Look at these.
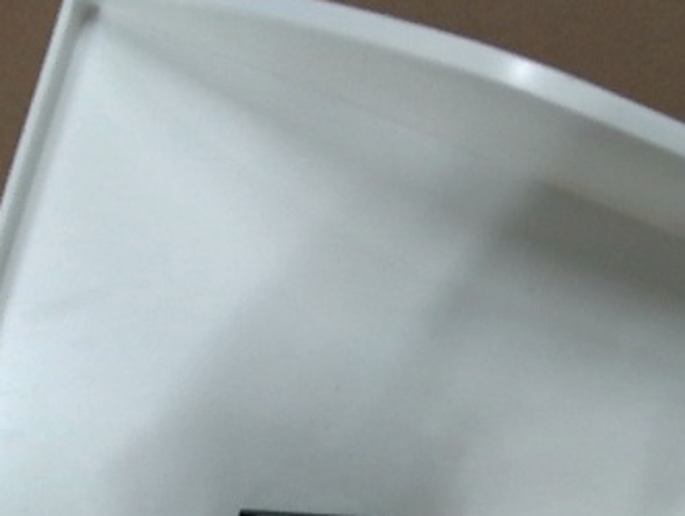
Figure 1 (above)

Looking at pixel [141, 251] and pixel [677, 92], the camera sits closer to pixel [141, 251].
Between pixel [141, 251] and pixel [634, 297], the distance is 0.112 metres.
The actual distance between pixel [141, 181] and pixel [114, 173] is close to 0.006 metres.
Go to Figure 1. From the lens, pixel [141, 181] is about 0.183 metres away.
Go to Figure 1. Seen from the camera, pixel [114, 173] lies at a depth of 0.182 metres.
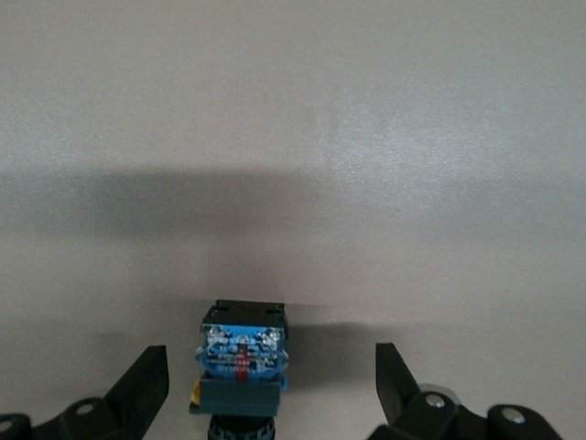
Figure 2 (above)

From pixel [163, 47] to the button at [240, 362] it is 0.134 metres.
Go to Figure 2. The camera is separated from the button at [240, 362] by 0.139 metres.
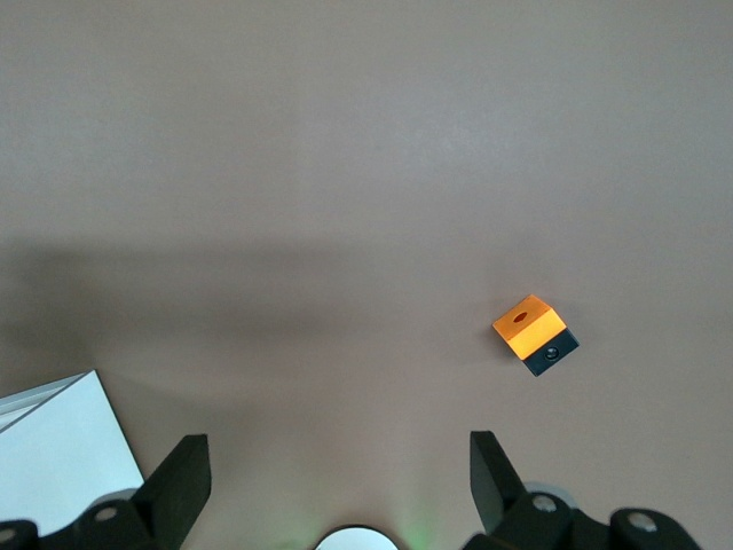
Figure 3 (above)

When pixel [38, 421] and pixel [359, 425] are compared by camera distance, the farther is pixel [359, 425].
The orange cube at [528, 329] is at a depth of 0.572 metres.
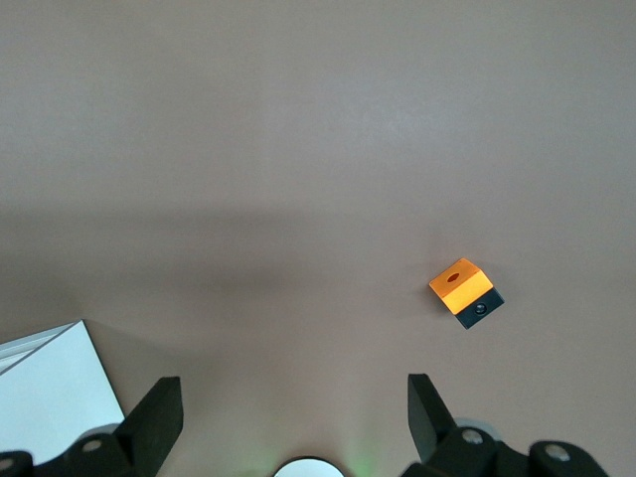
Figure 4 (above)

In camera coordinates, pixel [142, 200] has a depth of 0.614 metres.
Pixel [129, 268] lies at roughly 0.639 metres from the camera.
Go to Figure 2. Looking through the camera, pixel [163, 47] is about 0.149 metres away.
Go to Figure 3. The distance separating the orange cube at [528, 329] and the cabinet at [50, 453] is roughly 0.616 metres.
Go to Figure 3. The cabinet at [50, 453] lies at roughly 0.539 metres from the camera.
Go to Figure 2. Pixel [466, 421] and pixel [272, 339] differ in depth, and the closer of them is pixel [466, 421].
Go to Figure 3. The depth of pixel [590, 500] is 0.706 metres.
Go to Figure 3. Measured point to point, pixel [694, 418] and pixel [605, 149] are 0.438 metres apart.
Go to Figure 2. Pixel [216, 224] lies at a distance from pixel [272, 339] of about 0.056 metres.
